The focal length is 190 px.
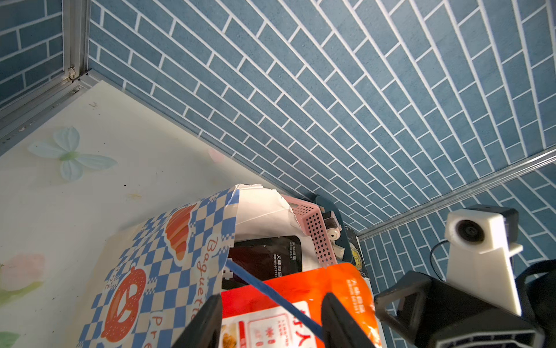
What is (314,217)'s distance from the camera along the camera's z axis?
667 millimetres

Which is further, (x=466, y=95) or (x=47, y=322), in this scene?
(x=466, y=95)

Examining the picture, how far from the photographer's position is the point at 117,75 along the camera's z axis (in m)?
0.51

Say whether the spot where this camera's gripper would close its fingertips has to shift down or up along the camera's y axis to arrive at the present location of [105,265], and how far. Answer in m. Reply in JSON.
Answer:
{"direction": "down", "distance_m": 0.075}

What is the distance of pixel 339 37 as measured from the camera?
17.02 inches

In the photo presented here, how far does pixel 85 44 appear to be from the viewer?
464mm

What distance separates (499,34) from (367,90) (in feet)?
0.87

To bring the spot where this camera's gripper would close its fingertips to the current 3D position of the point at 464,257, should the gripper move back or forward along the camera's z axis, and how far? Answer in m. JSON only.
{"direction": "forward", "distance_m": 0.071}

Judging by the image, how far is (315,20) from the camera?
1.354ft

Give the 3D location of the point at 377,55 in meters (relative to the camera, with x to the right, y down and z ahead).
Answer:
(0.247, -0.284, 0.458)

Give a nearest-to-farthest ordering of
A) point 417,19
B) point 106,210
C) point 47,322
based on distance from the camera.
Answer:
point 47,322
point 106,210
point 417,19

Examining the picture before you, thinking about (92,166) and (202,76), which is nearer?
(92,166)

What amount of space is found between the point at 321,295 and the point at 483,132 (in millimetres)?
793

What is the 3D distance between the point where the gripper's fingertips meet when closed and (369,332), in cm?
9.9

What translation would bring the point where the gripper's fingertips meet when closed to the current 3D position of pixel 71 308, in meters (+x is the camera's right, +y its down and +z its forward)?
(-0.291, 0.117, 0.185)

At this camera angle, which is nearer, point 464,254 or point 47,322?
point 464,254

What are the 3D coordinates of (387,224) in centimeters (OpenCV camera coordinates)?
(57.8, 18.7, 97.3)

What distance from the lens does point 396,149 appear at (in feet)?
2.15

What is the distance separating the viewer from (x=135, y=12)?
42.0 centimetres

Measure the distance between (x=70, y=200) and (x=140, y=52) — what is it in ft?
1.16

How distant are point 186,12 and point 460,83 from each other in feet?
2.22

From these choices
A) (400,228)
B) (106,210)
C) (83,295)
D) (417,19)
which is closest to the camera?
(83,295)

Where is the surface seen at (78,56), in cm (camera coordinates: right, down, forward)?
(-45.6, -28.3, 45.9)

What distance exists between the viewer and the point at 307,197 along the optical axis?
0.84 metres

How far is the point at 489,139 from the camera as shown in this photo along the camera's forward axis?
2.033 ft

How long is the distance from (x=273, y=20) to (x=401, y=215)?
3.056 feet

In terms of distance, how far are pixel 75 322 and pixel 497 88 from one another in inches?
39.04
